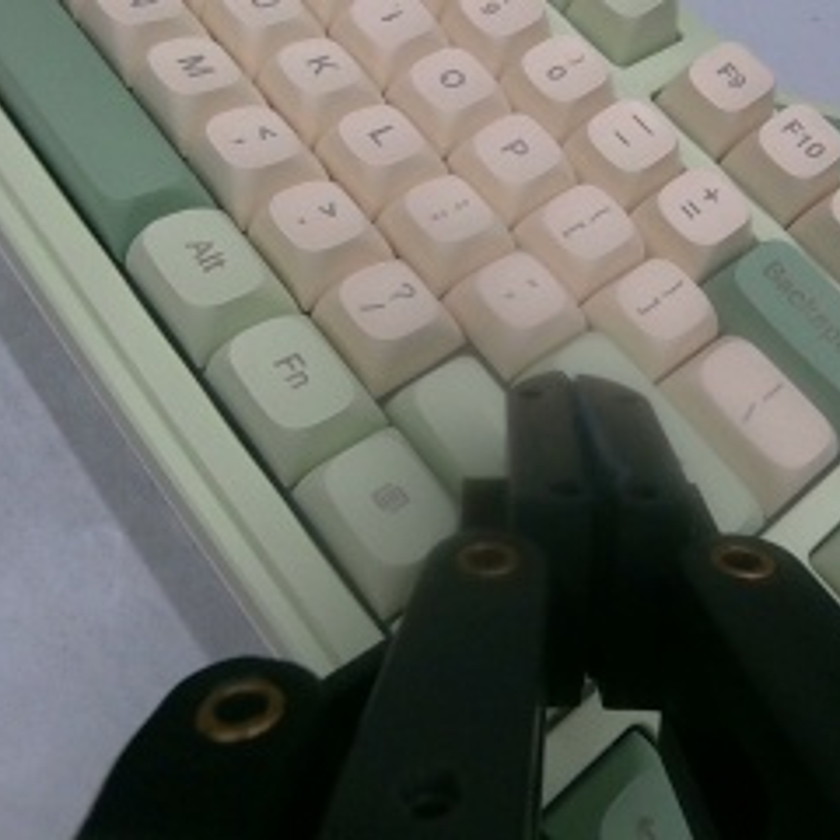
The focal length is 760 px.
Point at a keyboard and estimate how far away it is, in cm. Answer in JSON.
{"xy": [351, 211], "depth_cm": 12.3}
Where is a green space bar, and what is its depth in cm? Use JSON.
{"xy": [127, 183], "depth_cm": 11.7}
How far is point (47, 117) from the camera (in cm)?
12.0
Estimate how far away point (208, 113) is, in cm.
12.6
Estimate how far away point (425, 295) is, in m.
0.118
